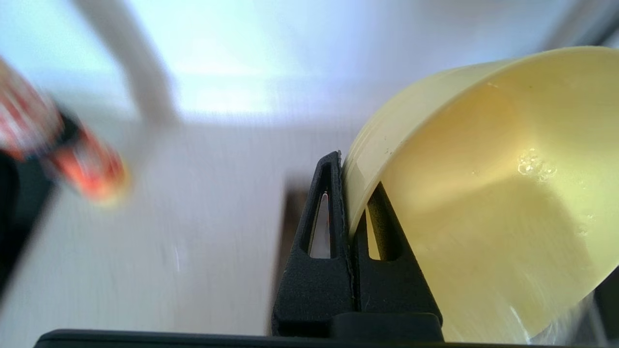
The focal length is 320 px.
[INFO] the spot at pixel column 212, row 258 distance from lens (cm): 34.9
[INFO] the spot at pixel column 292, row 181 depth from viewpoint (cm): 39.3
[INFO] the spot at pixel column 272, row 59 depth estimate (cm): 38.7
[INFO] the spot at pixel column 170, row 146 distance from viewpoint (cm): 43.3
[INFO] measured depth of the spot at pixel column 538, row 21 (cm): 32.9
